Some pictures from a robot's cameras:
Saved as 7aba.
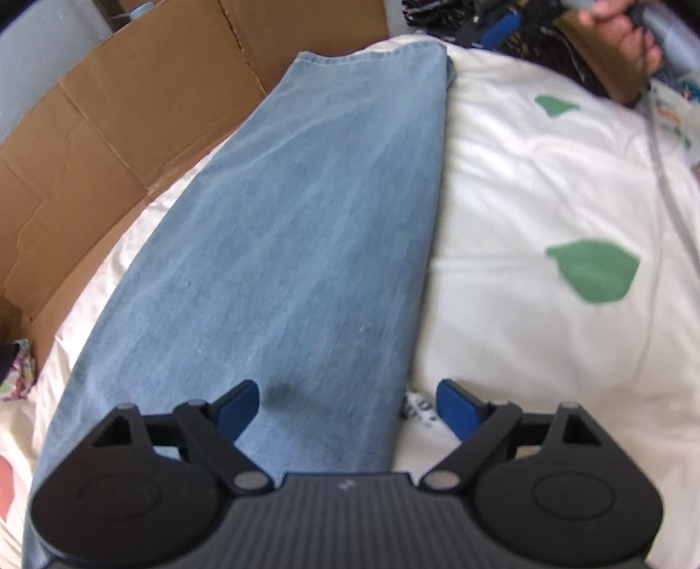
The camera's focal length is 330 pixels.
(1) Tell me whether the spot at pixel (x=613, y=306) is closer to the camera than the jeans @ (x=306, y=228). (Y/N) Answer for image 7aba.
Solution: Y
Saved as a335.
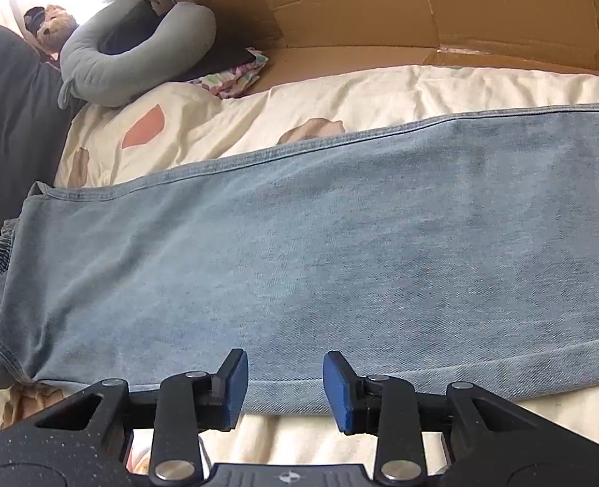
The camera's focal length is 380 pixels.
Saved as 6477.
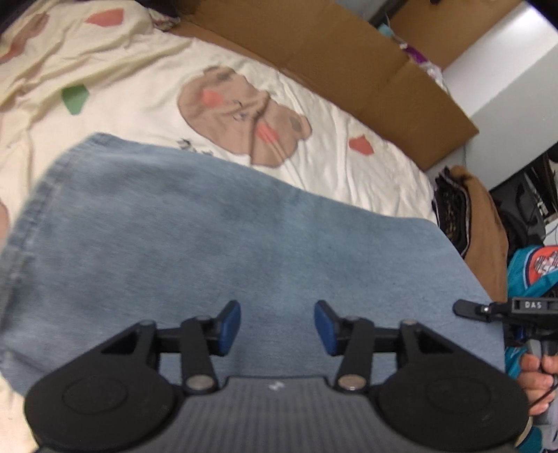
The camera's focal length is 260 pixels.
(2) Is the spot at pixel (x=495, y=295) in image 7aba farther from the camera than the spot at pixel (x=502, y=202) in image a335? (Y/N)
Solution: N
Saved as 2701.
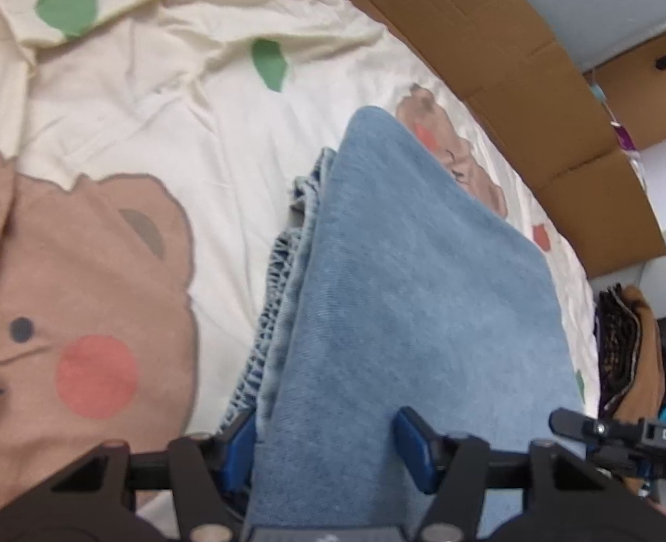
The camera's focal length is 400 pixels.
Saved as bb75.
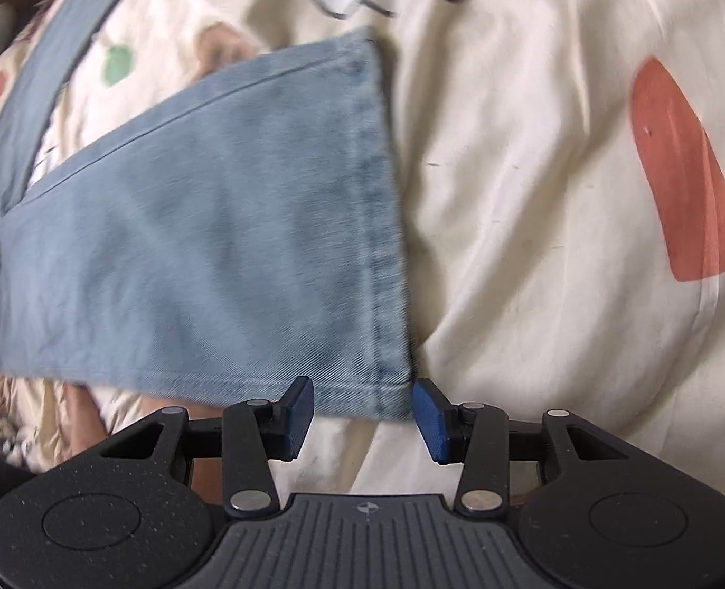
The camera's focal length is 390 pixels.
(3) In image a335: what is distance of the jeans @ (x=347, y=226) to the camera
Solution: ~28 cm
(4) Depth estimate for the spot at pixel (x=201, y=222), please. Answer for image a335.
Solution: ~37 cm
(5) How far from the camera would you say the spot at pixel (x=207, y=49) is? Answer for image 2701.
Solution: ~25 cm
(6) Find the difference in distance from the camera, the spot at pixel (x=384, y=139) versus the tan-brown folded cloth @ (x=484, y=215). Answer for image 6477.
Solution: ~16 cm
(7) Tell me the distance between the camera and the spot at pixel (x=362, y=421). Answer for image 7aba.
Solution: ~14 cm
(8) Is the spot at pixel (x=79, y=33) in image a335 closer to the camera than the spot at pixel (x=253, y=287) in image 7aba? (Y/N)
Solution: N
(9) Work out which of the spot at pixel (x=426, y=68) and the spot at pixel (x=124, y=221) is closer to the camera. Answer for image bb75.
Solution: The spot at pixel (x=426, y=68)
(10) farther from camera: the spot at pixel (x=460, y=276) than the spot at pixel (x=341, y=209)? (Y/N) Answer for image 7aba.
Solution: N
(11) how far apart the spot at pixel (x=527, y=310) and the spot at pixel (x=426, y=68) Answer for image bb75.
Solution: ~13 cm
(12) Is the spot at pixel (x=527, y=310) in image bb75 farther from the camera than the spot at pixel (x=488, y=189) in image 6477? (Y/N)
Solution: N
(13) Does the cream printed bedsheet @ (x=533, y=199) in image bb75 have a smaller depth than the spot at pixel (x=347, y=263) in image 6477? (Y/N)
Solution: Y
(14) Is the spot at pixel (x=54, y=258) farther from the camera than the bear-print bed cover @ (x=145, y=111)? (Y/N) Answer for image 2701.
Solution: N
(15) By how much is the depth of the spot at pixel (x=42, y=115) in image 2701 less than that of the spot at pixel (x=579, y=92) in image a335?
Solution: 10 cm
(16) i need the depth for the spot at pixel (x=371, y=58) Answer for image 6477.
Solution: ~42 cm
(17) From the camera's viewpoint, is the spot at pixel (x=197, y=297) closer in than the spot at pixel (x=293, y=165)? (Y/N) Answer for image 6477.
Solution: Y
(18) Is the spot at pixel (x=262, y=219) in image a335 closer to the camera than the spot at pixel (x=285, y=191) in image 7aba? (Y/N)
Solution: N
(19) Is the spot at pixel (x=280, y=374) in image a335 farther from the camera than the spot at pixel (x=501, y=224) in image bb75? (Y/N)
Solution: Y
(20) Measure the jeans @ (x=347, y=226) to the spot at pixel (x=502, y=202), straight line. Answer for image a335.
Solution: ~11 cm
